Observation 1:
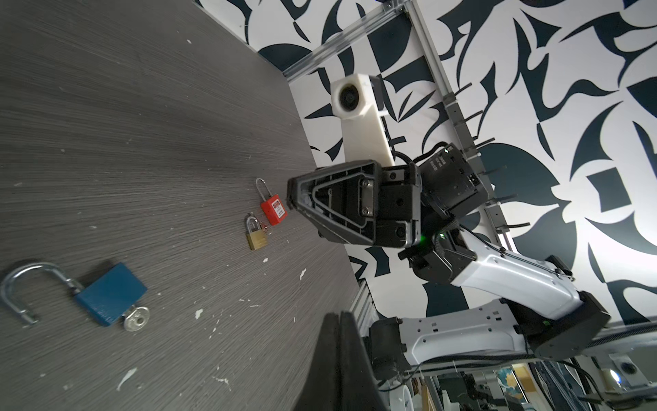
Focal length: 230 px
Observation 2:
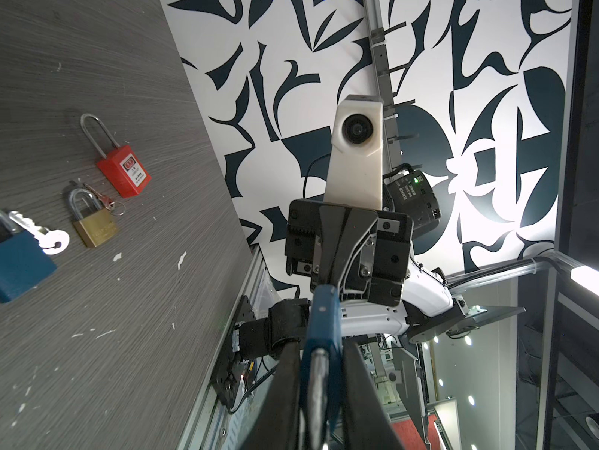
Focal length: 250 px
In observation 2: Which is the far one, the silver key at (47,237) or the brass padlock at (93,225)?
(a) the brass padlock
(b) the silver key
a
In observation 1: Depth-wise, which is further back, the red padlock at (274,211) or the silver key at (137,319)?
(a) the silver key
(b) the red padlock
b
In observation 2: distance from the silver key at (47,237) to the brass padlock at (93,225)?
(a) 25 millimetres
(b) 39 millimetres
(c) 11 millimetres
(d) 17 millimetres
b
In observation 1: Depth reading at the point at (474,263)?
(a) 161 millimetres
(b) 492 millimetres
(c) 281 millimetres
c
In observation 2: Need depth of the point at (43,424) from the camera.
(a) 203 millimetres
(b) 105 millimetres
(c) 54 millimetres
a
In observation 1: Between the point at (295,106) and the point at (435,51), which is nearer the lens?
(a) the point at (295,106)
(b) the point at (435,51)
b
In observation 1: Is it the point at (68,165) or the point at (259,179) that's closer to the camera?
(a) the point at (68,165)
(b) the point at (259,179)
a
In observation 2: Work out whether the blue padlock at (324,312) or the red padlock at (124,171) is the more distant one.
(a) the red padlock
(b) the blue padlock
a
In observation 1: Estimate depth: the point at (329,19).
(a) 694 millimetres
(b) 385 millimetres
a
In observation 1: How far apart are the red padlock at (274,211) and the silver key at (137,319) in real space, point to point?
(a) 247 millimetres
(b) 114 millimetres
a
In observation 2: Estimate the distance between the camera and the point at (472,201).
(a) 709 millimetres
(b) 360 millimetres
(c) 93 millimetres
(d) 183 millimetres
a
